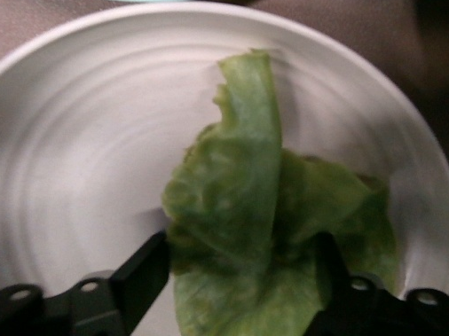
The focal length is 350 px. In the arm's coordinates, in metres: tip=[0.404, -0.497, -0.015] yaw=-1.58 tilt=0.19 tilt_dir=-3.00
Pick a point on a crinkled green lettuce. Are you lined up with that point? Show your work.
Crinkled green lettuce: at (248, 203)
Spot straight below the gripper: (242, 256)
Gap right in the picture: about 0.005 m
Gap up in the picture: about 0.044 m
Picture right, in the arm's axes = (cos(yaw), sin(yaw)) = (cos(-1.58), sin(-1.58)) = (-0.009, -1.000)
Picture up, in the arm's axes = (-sin(yaw), cos(yaw)) = (1.000, -0.009)
Move = gap right * picture right + gap up * picture up = 0.005 * (-0.009, -1.000) + 0.044 * (1.000, -0.009) = (0.044, -0.005) m
New position = tip + move = (0.404, -0.497) + (0.044, -0.005) = (0.448, -0.502) m
Distance to move = sqrt(0.044^2 + (-0.005)^2) = 0.044 m
Lined up (within 0.02 m)? 0.044 >= 0.02, so no
